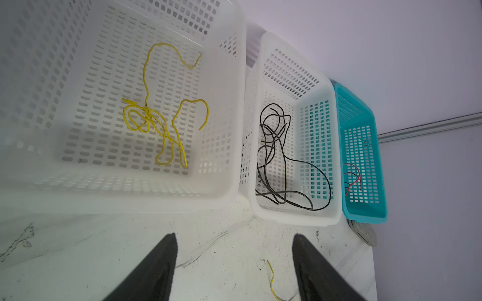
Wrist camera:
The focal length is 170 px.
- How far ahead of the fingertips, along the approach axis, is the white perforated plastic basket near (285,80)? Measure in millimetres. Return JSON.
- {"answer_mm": 418}
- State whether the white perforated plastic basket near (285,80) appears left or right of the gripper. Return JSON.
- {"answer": "right"}
